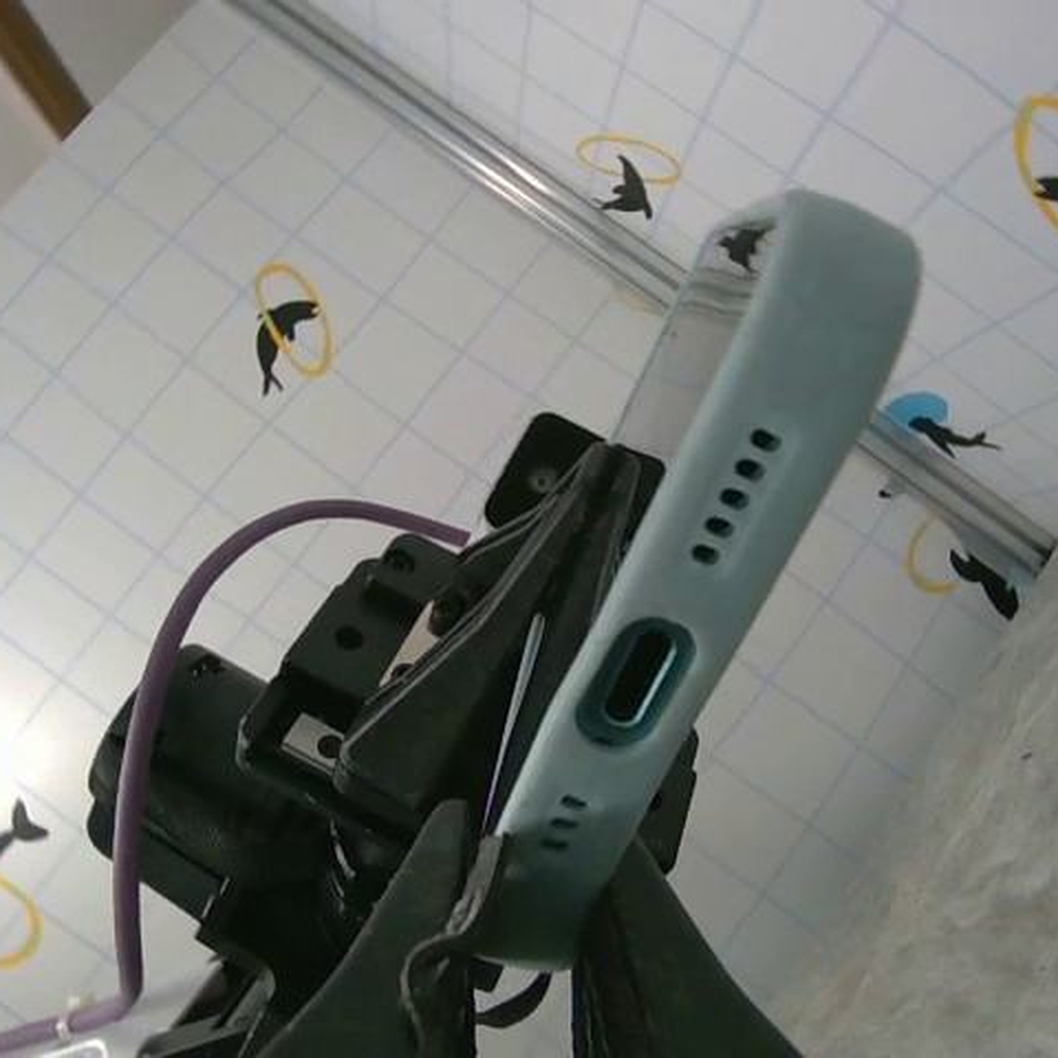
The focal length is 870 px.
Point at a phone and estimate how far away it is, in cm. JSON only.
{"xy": [779, 342], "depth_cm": 5.6}
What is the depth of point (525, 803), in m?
0.072
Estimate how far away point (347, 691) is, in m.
0.202
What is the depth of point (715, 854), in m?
0.743
